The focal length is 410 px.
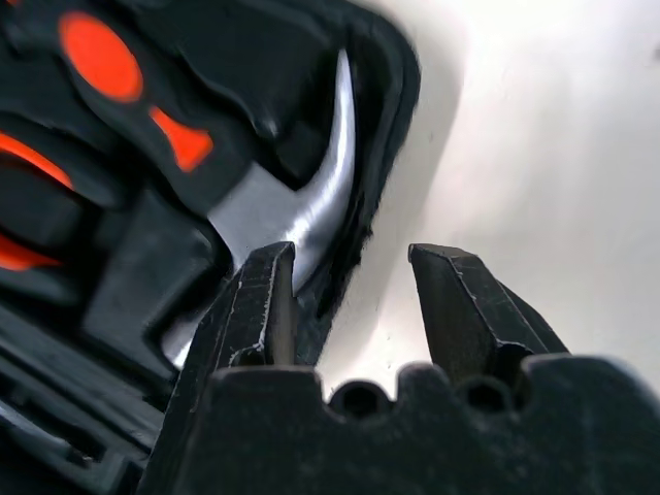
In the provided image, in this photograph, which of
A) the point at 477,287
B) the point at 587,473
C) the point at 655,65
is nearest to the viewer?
the point at 587,473

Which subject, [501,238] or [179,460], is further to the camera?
[501,238]

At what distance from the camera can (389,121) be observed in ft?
0.437

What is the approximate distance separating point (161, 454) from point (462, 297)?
0.196ft

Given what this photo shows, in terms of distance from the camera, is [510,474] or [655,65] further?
[655,65]

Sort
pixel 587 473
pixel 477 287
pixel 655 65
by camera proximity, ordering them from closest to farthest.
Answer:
pixel 587 473
pixel 477 287
pixel 655 65

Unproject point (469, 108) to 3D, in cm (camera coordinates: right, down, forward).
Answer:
(5.1, -4.8, 14.1)

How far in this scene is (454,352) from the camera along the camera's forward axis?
0.267ft

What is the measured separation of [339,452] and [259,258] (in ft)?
0.152

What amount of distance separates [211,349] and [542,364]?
5.3cm

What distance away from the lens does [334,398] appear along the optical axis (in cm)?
6.4

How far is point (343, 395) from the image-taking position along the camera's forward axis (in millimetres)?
64

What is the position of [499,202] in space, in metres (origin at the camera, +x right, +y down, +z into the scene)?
(0.061, -0.015, 0.141)

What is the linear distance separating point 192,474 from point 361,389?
27mm

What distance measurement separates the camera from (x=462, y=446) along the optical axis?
52 mm

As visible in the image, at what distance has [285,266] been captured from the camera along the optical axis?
0.092m

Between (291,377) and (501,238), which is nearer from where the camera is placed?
(291,377)

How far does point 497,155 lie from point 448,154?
1.7 cm

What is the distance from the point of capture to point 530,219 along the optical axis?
14.0 centimetres

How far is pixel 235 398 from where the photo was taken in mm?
60

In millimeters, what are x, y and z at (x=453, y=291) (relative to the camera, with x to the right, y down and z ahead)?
(26, 9, 81)

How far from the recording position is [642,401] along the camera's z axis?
0.055 meters

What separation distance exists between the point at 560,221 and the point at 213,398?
0.422 ft
